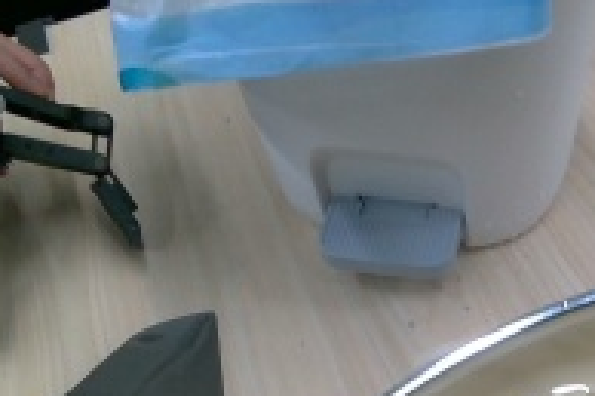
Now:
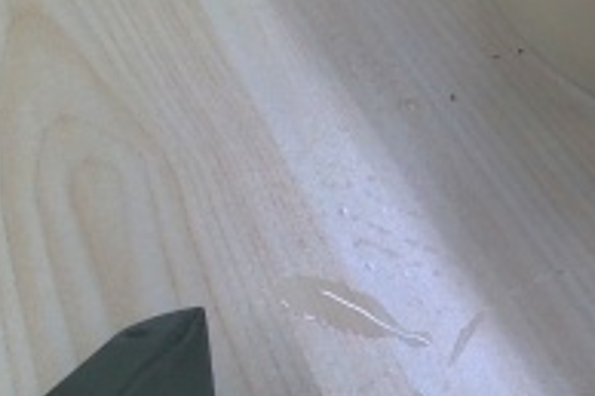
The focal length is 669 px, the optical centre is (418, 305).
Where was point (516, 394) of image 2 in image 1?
out of view
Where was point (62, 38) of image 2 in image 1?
out of view
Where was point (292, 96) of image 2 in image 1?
out of view
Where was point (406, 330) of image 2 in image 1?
out of view
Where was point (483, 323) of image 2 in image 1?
out of view
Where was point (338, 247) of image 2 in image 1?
out of view
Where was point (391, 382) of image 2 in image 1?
out of view
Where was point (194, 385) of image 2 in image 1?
on the gripper
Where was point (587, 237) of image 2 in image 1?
out of view
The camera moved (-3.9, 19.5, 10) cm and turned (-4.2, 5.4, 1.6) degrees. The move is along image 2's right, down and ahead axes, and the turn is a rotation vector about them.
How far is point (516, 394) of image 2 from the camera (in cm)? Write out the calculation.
Match in image 1: out of view, so can't triangulate
Depth ≈ 10.7 cm
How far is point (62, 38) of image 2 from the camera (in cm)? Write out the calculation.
Match in image 1: out of view, so can't triangulate
Depth ≈ 14.7 cm
